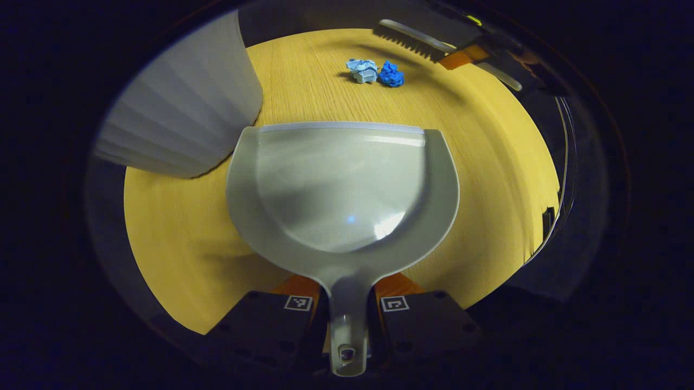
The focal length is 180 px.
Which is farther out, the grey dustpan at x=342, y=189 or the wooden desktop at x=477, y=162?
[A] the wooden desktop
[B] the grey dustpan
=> A
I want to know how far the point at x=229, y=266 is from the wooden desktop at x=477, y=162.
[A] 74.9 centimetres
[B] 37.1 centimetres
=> B
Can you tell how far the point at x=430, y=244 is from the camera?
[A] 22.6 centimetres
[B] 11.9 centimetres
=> B
